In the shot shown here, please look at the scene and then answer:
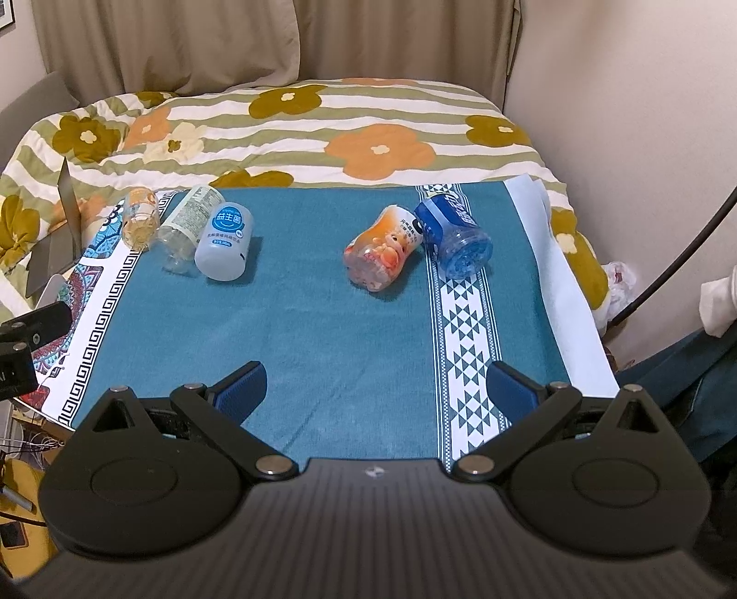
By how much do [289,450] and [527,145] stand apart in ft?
3.167

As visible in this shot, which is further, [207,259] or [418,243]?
[418,243]

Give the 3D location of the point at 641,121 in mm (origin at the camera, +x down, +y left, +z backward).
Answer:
(-380, -611, -533)

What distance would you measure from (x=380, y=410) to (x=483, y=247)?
20.1 centimetres

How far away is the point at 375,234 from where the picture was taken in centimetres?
34.9

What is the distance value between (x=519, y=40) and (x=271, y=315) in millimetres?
1280

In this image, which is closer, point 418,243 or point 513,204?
point 418,243

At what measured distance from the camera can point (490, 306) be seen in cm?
36.5

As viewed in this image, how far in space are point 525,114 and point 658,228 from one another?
27.65 inches

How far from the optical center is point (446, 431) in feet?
0.929

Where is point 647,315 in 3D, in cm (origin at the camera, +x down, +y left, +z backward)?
(6.7, -66.0, -63.2)

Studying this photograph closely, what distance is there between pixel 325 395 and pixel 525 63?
125.9cm

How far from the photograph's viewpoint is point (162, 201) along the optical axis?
0.466 metres

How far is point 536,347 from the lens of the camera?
1.089 ft

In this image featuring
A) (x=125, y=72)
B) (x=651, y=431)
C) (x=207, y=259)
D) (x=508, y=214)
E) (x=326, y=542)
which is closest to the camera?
(x=326, y=542)

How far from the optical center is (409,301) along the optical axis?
36.8cm

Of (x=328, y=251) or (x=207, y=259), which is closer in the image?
(x=207, y=259)

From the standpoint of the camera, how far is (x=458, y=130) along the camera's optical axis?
92.3cm

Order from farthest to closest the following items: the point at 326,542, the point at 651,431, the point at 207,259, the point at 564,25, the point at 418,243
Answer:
the point at 564,25, the point at 418,243, the point at 207,259, the point at 651,431, the point at 326,542

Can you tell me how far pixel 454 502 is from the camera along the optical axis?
0.154 feet

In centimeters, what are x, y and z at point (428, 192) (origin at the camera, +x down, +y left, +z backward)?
(-14.0, -8.1, -49.0)

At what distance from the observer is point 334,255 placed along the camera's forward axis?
1.324 feet
